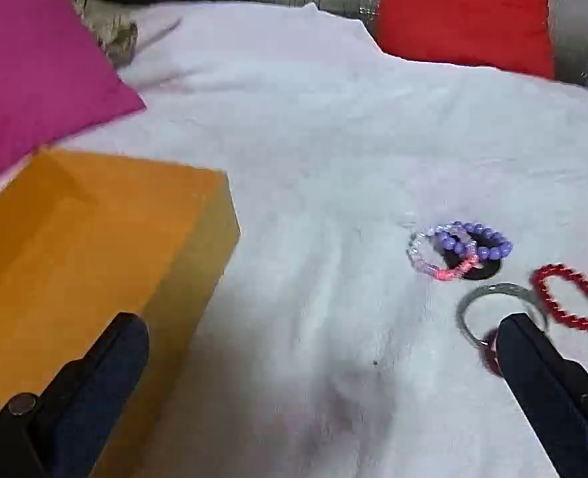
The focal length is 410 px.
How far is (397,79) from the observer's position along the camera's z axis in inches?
22.94

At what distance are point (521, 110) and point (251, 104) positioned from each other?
0.387 metres

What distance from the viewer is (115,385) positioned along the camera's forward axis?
8.8 centimetres

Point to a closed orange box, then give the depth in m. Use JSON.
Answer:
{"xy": [53, 275], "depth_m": 0.294}

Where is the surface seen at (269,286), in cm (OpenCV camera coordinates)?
(-1.8, 3.4, 29.1)

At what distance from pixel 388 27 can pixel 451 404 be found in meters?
0.771

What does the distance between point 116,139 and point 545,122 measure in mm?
576

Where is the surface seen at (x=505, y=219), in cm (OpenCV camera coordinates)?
(18.6, -1.5, 32.7)

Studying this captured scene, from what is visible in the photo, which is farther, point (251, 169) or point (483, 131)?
point (483, 131)

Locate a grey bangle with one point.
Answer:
[493,298]

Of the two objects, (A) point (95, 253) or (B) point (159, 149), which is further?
(B) point (159, 149)

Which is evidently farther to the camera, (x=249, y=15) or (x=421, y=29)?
(x=421, y=29)

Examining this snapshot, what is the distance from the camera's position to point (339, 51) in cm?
60.4

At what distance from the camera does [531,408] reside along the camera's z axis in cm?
8.1

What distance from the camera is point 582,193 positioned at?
351 mm

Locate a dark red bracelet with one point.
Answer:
(487, 352)

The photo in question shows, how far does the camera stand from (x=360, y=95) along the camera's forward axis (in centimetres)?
53.3

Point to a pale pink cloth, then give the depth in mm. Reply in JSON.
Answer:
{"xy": [320, 141], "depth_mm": 435}

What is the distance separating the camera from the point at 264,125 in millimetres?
473

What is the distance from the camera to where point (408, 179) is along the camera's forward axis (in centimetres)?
37.4

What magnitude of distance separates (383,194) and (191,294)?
0.649 feet
